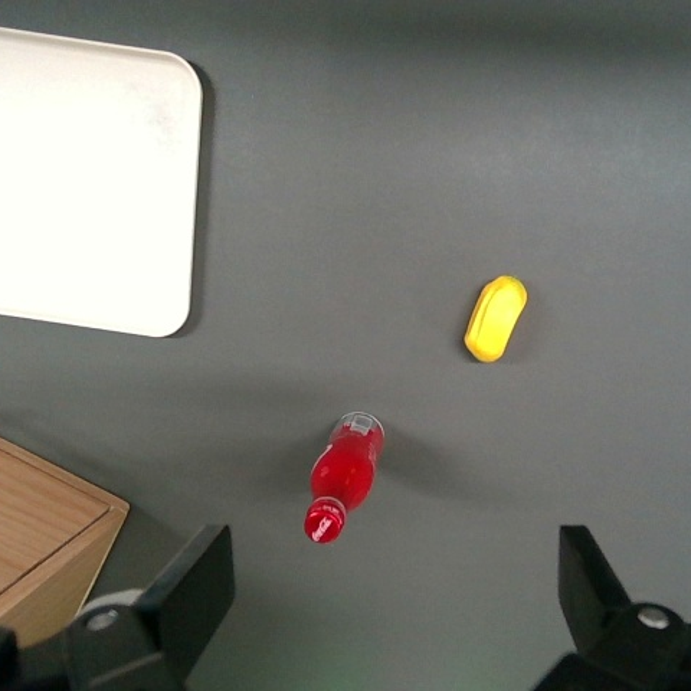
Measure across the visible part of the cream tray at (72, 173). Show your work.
Real size ≈ 26.6 cm
Opposite edges: (65, 322), (82, 41)
Apparent size = √((82 - 65)² + (322 - 41)²) = 282 px
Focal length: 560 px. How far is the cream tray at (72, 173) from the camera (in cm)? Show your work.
Distance = focal length · real size / apparent size = 560 · 26.6 / 282 = 52.8 cm
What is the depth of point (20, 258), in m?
0.544
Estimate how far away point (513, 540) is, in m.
0.596
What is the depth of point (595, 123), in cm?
51.4
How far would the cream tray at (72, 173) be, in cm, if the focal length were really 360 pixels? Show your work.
Distance = focal length · real size / apparent size = 360 · 26.6 / 282 = 34.0 cm
